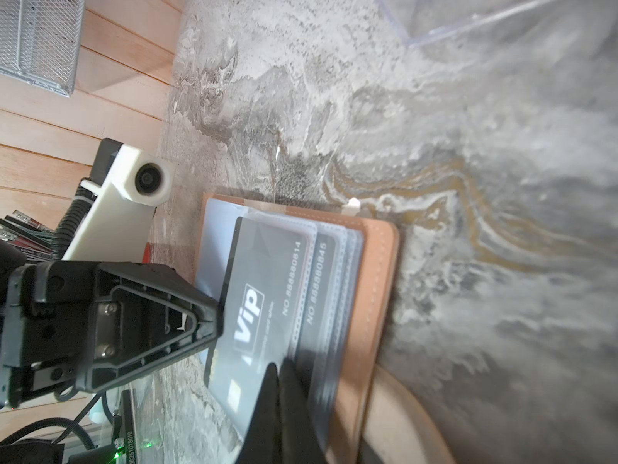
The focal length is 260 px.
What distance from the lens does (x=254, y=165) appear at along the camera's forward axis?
16.1 cm

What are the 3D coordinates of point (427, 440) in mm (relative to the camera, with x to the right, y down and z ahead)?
(30, 50, 71)

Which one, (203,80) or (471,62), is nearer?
(471,62)

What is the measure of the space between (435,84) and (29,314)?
0.200 metres

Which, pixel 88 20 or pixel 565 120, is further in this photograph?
pixel 88 20

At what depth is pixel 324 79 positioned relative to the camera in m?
0.120

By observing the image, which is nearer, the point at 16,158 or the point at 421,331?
the point at 421,331

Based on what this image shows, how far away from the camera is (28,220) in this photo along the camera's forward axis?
1.045 feet

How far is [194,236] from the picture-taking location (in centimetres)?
23.3

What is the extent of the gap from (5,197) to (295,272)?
23.36 inches

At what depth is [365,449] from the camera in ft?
0.266

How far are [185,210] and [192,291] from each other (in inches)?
6.08

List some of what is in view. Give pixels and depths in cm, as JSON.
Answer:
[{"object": "black Vip credit card", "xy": [258, 306], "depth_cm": 11.3}, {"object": "tan card holder", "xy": [378, 281], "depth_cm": 8.4}]

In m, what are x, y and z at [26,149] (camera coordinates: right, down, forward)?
(-0.482, -0.132, 0.386)

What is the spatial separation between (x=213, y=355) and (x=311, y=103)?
0.437 feet

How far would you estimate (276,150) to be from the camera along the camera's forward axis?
0.471 feet

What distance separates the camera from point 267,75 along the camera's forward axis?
162 mm

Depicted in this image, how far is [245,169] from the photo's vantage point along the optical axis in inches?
6.63
